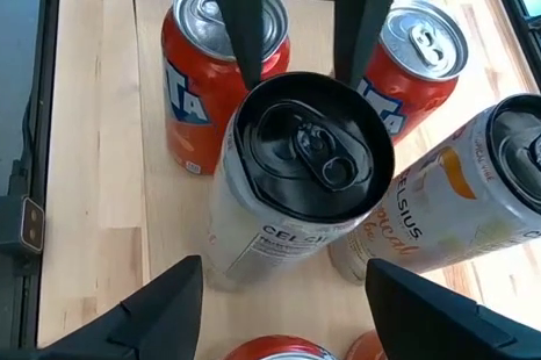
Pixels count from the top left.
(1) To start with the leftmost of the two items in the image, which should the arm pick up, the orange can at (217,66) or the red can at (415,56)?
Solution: the orange can
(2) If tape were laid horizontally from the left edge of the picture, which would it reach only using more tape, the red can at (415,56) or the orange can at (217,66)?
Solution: the red can
